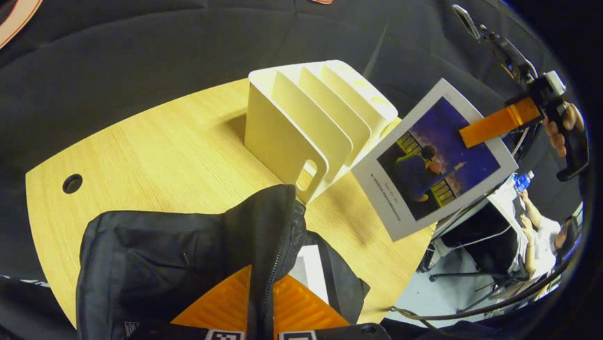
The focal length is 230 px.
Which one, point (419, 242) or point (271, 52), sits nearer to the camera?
point (419, 242)

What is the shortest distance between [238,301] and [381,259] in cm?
42.8

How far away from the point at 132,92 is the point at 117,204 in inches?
12.51

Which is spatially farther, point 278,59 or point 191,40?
point 278,59

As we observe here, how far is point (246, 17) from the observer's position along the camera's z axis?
1.456ft

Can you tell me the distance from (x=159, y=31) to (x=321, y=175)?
48.3 cm

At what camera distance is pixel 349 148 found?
1.390 feet

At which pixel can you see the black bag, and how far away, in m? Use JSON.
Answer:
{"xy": [172, 262], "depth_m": 0.253}

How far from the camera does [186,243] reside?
0.275m

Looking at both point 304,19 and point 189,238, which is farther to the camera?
point 304,19

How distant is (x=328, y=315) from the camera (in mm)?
79

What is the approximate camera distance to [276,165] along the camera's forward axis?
46.3cm

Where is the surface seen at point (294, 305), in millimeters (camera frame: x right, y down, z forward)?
(0, 71, 87)

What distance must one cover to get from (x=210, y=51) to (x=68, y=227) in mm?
584

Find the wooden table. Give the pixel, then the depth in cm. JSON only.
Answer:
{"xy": [144, 157], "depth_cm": 40.3}

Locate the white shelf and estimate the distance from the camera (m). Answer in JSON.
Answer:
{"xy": [316, 119], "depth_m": 0.440}

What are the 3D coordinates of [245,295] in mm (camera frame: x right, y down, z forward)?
(-24, 69, 90)

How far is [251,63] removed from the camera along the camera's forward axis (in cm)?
62.5

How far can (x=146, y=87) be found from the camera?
16.75 inches

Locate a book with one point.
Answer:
[314, 269]

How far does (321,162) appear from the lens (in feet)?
1.206
